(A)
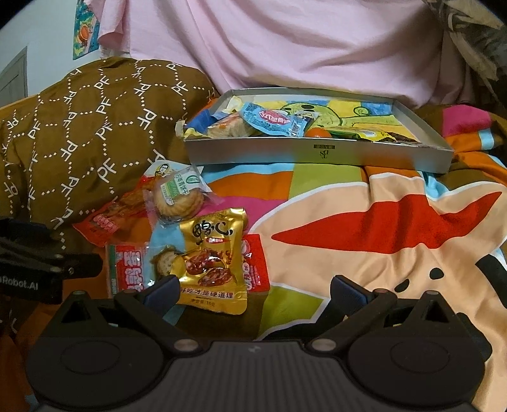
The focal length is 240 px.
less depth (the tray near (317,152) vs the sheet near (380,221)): sheet
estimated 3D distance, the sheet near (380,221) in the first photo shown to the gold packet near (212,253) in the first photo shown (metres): 0.159
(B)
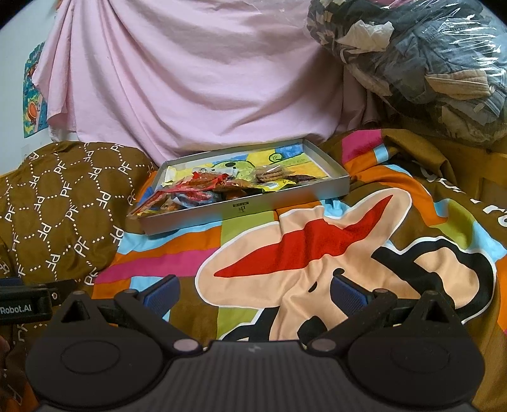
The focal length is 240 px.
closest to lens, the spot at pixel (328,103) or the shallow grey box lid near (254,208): shallow grey box lid near (254,208)
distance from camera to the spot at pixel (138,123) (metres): 0.499
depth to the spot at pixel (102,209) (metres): 0.358
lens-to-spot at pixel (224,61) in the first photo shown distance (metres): 0.420
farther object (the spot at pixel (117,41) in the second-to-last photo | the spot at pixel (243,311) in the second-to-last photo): spot at pixel (117,41) in the second-to-last photo
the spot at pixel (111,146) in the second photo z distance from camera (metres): 0.445
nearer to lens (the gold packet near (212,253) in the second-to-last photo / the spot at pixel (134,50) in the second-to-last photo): gold packet near (212,253) in the second-to-last photo
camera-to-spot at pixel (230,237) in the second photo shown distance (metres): 0.333
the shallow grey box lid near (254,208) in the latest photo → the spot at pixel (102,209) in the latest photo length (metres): 0.275
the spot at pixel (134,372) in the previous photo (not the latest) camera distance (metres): 0.040
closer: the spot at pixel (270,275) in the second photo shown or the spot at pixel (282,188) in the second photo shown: spot at pixel (270,275) in the second photo shown
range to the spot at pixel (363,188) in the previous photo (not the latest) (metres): 0.234
